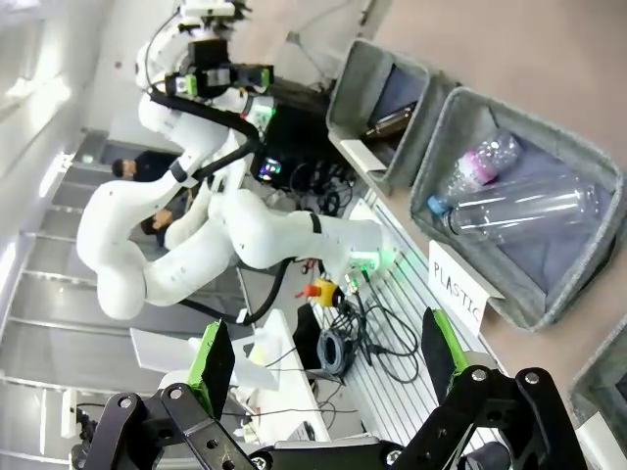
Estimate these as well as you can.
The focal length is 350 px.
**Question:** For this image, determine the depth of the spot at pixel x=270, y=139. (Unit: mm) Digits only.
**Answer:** 1834

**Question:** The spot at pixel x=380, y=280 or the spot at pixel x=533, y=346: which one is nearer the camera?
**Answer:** spot at pixel x=533, y=346

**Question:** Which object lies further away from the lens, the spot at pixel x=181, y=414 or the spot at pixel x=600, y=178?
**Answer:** spot at pixel x=600, y=178

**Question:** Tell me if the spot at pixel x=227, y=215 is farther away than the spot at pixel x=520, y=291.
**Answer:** Yes

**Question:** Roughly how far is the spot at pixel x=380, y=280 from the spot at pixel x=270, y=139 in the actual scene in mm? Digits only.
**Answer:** 1205

